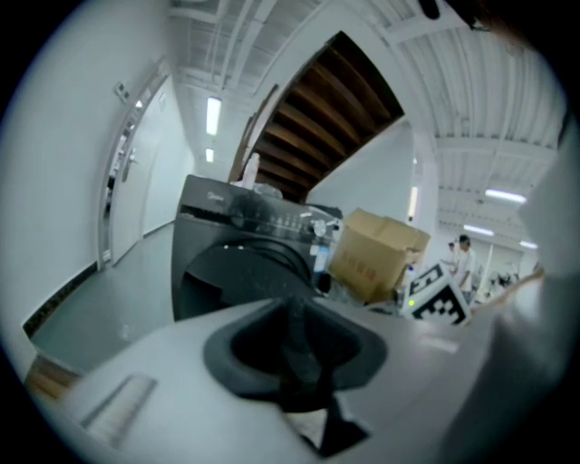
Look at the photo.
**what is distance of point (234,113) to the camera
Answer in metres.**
1.82

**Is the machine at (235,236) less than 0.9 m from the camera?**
Yes.

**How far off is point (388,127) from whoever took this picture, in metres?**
1.26

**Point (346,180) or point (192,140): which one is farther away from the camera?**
point (192,140)

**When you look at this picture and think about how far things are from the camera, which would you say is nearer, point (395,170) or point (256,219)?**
point (256,219)

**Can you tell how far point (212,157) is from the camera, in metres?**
3.43

